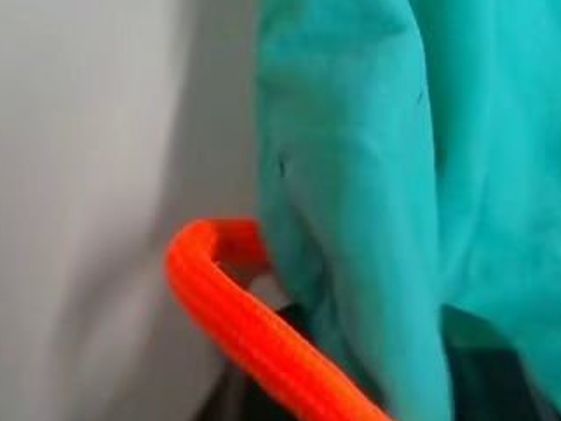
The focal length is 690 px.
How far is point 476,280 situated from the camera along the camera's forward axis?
0.10m

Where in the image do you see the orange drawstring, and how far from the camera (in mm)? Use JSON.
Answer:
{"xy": [323, 400], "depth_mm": 60}

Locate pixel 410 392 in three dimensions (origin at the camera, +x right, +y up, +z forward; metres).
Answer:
(0.012, -0.017, 0.063)

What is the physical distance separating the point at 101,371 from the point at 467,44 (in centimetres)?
7.1

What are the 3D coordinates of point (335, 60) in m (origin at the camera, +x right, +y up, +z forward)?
(0.007, 0.018, 0.081)

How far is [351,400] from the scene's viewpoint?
0.06 m

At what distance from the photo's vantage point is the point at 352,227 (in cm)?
6.9

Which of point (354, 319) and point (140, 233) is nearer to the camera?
point (354, 319)

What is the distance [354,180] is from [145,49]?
0.06 meters

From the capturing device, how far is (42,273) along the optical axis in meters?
0.10

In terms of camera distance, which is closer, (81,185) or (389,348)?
(389,348)

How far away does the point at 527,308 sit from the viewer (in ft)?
0.31

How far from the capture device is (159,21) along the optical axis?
0.12 m

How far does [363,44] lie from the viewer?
0.271ft

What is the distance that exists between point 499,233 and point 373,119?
3.5cm

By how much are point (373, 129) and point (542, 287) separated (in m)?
0.04

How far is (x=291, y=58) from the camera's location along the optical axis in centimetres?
8.5
